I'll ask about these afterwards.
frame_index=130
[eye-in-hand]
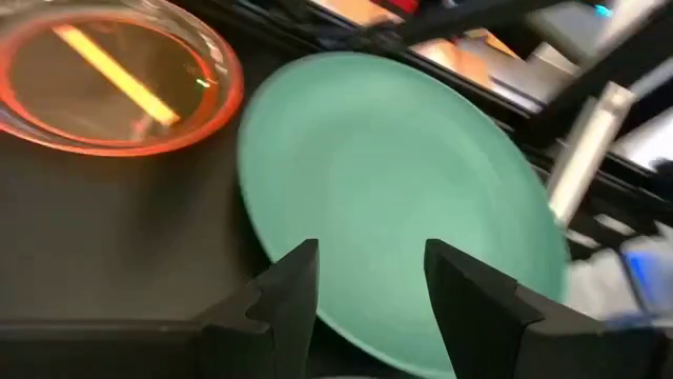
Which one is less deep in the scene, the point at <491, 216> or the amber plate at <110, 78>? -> the amber plate at <110, 78>
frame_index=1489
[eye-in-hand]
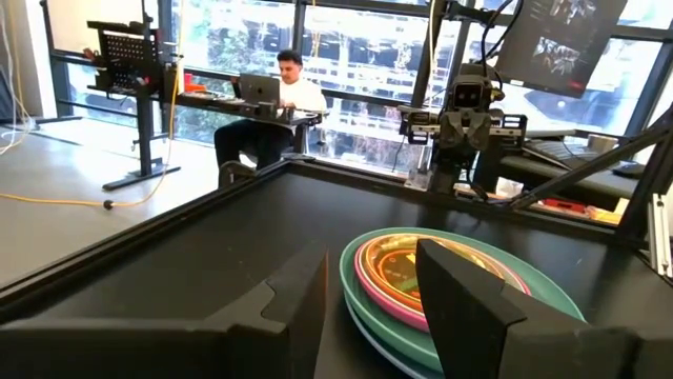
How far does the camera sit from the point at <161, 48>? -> ~2.106 m
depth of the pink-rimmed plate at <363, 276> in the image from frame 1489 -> ~0.368 m
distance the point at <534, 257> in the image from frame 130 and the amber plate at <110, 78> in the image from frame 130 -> ~0.323 m
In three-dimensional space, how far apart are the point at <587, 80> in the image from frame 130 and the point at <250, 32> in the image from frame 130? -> ~0.309 m
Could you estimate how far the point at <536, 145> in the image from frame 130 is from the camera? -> ~0.360 m
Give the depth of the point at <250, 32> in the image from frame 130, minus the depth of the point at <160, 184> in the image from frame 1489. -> -2.353 m
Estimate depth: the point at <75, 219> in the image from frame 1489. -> ~2.003 m
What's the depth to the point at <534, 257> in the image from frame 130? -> ~0.254 m
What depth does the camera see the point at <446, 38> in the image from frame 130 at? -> ~0.287 m
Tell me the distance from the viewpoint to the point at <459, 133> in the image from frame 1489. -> ~0.542 m
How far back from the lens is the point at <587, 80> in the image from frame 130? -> ~0.313 m
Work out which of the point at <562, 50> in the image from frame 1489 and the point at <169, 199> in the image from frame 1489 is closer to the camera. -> the point at <562, 50> in the image from frame 1489
